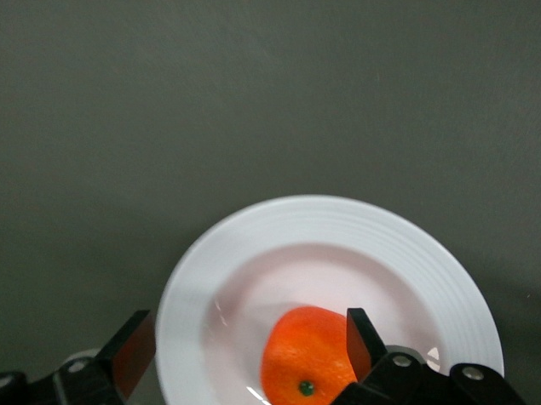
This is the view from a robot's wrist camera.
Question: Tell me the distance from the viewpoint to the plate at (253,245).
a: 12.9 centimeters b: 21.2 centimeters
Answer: b

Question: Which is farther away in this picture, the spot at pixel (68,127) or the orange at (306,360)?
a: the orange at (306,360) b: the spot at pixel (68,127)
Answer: b

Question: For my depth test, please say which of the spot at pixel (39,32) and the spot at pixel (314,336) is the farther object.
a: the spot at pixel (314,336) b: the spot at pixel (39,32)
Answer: b

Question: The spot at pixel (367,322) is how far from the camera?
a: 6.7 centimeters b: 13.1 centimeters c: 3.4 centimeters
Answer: b

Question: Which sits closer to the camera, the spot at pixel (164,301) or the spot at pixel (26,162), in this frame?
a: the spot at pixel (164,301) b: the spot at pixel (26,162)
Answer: a

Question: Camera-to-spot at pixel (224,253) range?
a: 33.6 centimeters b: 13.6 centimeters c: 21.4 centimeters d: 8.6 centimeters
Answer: c

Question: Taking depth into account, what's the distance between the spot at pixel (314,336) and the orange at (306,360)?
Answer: 1.4 centimeters.

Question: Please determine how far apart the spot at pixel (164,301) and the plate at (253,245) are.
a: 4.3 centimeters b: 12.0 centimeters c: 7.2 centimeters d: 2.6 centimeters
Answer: c

